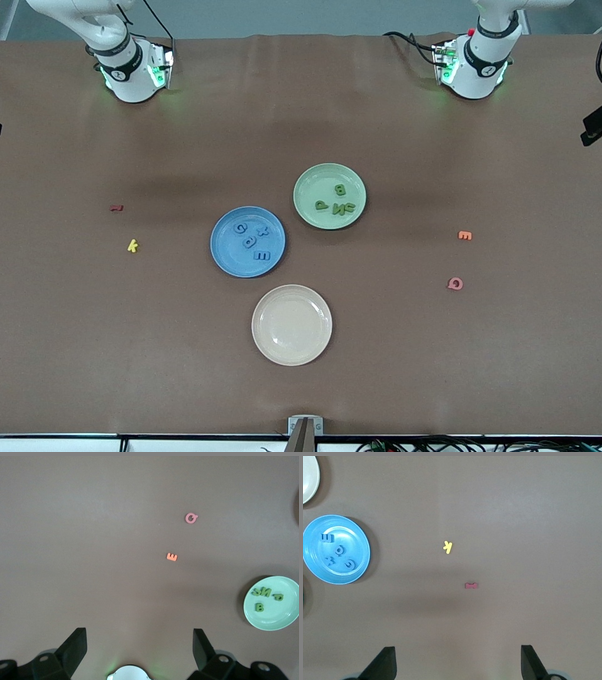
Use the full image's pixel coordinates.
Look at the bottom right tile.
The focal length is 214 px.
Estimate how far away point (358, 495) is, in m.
0.60
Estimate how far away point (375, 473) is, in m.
0.58
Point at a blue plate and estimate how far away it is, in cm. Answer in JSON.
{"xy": [343, 529], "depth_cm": 60.7}
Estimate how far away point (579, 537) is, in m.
0.60
